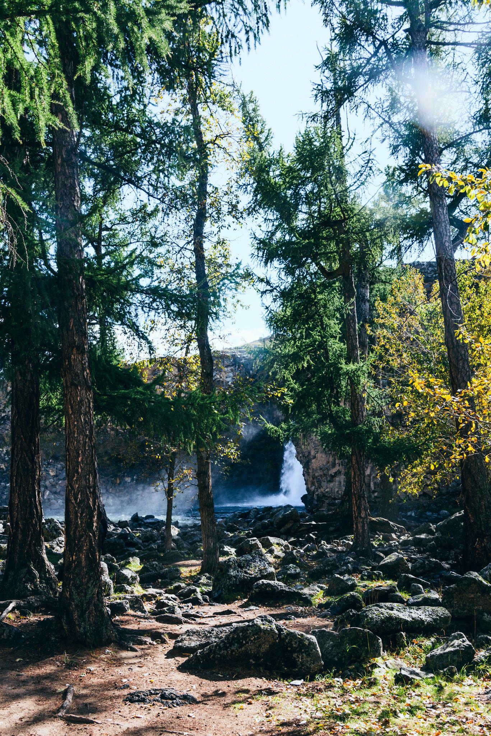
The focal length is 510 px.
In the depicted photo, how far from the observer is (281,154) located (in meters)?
15.5

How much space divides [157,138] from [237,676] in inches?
336

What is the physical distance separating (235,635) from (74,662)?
1991mm

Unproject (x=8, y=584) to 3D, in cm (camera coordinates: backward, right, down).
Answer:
(-807, -371, 340)

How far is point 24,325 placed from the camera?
7363mm

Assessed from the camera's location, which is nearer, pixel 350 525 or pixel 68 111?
pixel 68 111

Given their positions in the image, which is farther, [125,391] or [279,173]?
[279,173]

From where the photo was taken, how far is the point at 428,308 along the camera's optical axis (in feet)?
59.3

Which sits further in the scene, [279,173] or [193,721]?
[279,173]

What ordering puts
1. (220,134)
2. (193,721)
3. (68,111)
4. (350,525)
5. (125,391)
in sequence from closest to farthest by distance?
(193,721) → (68,111) → (125,391) → (220,134) → (350,525)

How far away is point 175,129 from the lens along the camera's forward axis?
9.04m

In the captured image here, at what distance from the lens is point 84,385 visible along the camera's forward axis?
7242 mm

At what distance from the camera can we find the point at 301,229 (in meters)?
14.9

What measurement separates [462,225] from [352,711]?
1164 centimetres

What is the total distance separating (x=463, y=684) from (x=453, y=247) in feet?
28.2

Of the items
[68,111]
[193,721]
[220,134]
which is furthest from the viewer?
[220,134]

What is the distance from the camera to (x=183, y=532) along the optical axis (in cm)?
2300

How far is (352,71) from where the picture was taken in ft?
40.1

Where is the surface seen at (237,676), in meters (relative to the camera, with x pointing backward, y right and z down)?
(-6.29, -0.09, 3.77)

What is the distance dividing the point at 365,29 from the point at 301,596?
1266cm

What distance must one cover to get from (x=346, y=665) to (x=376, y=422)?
30.4 feet

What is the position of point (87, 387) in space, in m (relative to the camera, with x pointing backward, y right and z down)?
(-7.28, -2.24, 0.28)

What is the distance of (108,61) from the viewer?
9109 millimetres
